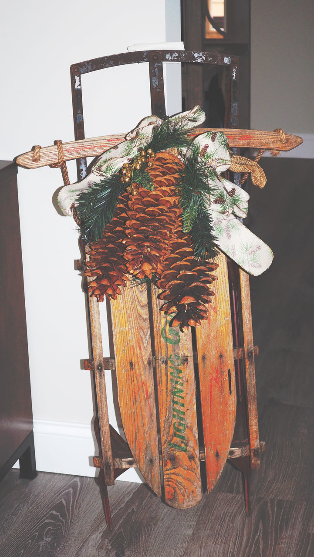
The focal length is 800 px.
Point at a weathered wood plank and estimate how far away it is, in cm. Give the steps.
Location: (116, 139)
Edge pixels: (18, 156), (301, 139)
Span in pixels = √((301 − 18)² + (156 − 139)²) = 284 px
Physical span ≈ 57.4 cm
Distance from the camera = focal length × physical span ÷ span in pixels = 800 × 57.4 ÷ 284 = 161.7 cm
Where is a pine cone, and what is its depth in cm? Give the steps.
Location: (153, 219)
Edge pixels: (138, 277), (168, 153)
Span in pixels = √((168 − 138)² + (277 − 153)²) = 128 px
Physical span ≈ 22.9 cm
Distance from the camera = focal length × physical span ÷ span in pixels = 800 × 22.9 ÷ 128 = 143.1 cm
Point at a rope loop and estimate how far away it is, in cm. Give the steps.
Location: (61, 162)
Edge pixels: (56, 139), (65, 185)
Span in pixels = √((65 − 56)² + (185 − 139)²) = 47 px
Physical span ≈ 9.4 cm
Distance from the camera = focal length × physical span ÷ span in pixels = 800 × 9.4 ÷ 47 = 160.0 cm
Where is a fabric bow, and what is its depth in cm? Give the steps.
Location: (220, 186)
Edge pixels: (118, 145), (272, 253)
Span in pixels = √((272 − 118)² + (253 − 145)²) = 188 px
Physical span ≈ 36.4 cm
Distance from the camera = focal length × physical span ÷ span in pixels = 800 × 36.4 ÷ 188 = 154.9 cm
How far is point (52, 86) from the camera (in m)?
1.774
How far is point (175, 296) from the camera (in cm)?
145.2
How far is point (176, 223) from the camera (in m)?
1.479
